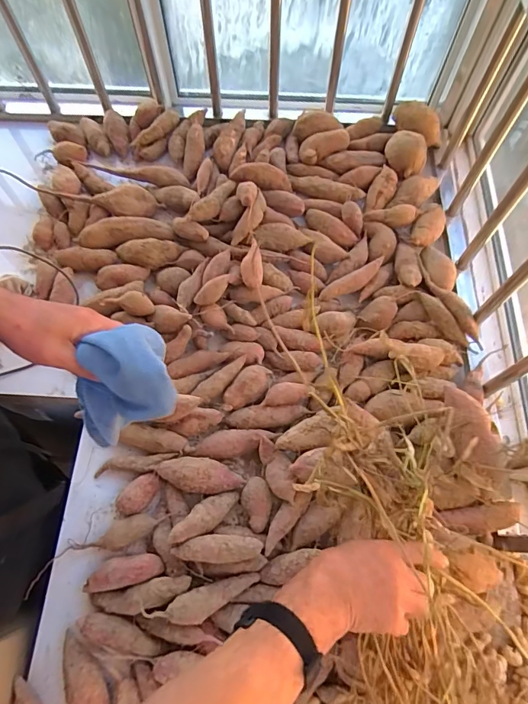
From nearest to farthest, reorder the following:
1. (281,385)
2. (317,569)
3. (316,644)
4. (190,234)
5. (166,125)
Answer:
1. (316,644)
2. (317,569)
3. (281,385)
4. (190,234)
5. (166,125)

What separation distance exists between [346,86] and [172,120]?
0.424m

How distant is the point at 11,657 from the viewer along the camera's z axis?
0.593 meters

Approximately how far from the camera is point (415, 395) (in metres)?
0.699

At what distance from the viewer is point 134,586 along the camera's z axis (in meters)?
0.605

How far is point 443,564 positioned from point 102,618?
455 mm

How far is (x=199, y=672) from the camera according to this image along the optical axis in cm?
33.5

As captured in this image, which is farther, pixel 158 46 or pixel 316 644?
pixel 158 46

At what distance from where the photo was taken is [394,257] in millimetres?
838

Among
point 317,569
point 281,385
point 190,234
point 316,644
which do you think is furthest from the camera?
point 190,234

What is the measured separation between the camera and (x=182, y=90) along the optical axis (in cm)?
100.2

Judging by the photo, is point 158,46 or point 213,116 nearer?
point 158,46

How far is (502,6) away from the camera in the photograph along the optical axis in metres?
0.776

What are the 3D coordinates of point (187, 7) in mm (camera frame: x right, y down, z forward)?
(-151, -680, 833)

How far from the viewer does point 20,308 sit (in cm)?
41.0

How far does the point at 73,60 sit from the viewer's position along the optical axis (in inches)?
37.33

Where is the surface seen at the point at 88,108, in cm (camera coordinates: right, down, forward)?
(-43.3, -60.4, 104.9)

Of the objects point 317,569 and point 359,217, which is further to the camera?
point 359,217

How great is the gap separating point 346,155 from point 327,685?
0.933 m

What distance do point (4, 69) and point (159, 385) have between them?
1.030 meters

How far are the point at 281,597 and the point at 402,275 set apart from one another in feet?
1.928

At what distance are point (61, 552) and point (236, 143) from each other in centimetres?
84.4

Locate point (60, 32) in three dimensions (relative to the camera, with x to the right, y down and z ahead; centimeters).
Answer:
(-43.1, -67.8, 89.5)
